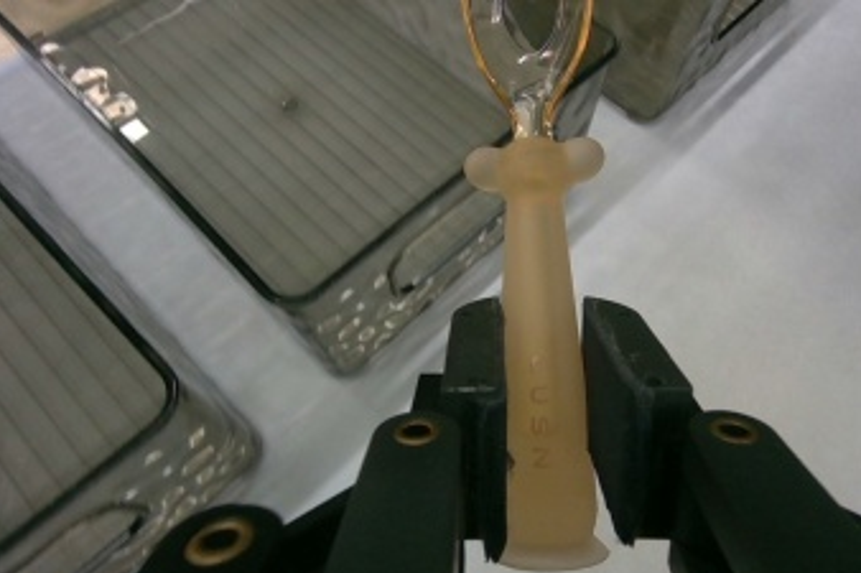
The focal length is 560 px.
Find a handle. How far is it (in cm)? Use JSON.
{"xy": [531, 171], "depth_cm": 8.7}
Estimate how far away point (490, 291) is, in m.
0.24
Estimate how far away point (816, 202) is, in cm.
27.0
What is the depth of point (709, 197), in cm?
26.9
